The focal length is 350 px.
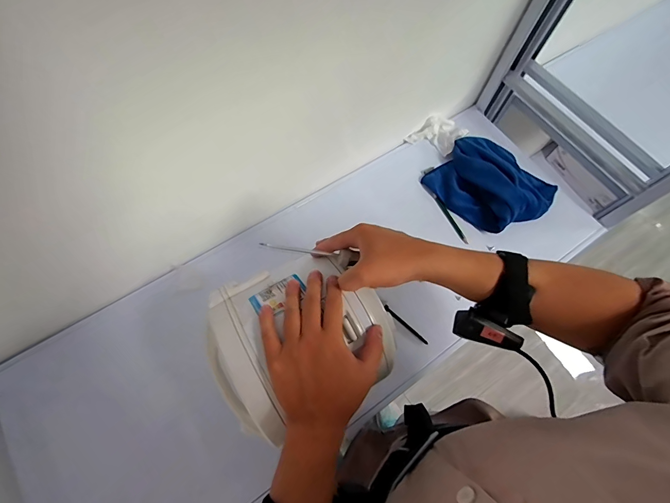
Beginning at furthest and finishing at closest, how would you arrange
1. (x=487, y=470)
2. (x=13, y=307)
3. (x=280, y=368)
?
(x=13, y=307), (x=280, y=368), (x=487, y=470)

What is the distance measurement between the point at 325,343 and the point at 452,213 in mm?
473

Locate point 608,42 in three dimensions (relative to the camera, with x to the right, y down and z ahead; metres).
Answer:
(1.084, -0.826, 1.371)

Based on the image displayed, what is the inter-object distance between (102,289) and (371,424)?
3.767ft

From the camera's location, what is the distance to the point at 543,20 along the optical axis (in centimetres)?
68.9

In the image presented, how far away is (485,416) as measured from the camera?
0.571 metres

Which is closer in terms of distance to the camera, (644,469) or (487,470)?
(644,469)

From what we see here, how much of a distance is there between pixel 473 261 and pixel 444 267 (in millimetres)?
34

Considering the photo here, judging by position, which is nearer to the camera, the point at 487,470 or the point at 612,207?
the point at 487,470

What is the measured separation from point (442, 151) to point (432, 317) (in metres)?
0.388

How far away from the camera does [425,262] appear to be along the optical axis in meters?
0.365

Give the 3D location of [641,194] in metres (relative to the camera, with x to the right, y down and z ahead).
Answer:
(0.586, -0.108, 0.663)

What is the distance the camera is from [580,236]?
80.1 cm

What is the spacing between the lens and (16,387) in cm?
55.7

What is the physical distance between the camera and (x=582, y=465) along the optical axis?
0.238m

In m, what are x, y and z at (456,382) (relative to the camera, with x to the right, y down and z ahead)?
(0.502, 0.541, 1.433)

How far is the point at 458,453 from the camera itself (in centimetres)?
33.6

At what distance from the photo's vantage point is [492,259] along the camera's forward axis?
0.376 m

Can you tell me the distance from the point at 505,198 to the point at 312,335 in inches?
20.11

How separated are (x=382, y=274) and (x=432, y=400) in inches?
50.39

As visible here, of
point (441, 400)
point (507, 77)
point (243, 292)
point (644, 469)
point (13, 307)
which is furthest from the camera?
point (441, 400)

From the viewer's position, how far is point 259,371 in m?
0.377

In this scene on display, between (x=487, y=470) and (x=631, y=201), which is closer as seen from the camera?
(x=487, y=470)
